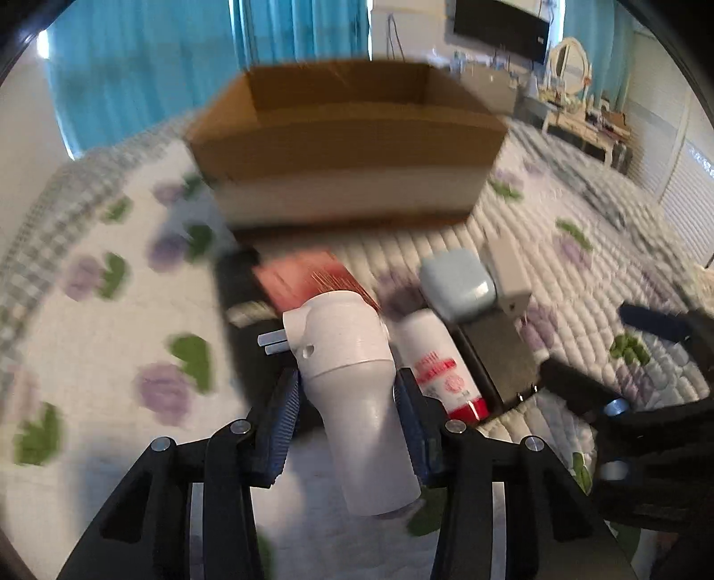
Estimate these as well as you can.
What is the depth value of the white charger block at (509, 272) in inches? 6.6 inches
Estimate depth: the light blue case at (458, 286). Give it in inches. 6.6 inches
What's the z-distance of pixel (525, 133) from the camera in inches? 13.6 inches
what depth is pixel (157, 313) at
Give it in inches. 6.7 inches
